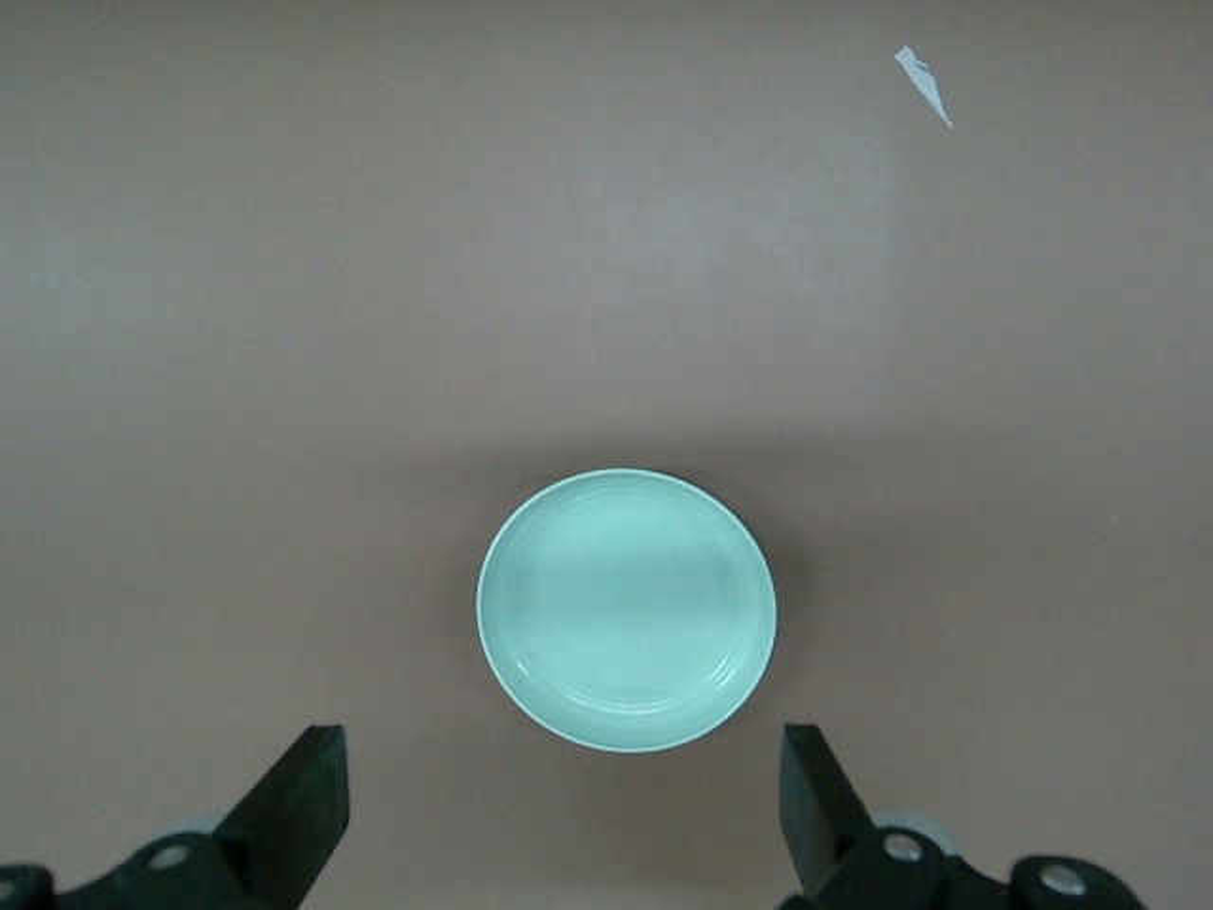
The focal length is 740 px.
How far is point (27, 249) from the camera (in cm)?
49.6
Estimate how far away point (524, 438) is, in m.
0.49
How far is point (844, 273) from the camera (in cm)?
45.6
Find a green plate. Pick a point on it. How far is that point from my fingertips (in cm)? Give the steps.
Where the fingertips would meet: pixel (566, 741), depth ≈ 16.4 cm
Green plate: pixel (626, 598), depth ≈ 50.1 cm
Forward = object depth - fingertip depth = 50.1 - 16.4 = 33.7 cm
Right of the fingertips ≈ 2.0 cm
Down from the fingertips ≈ 2.9 cm
Total distance = √(forward² + right² + down²) = √(33.7² + 2.0² + 2.9²) = 33.9 cm
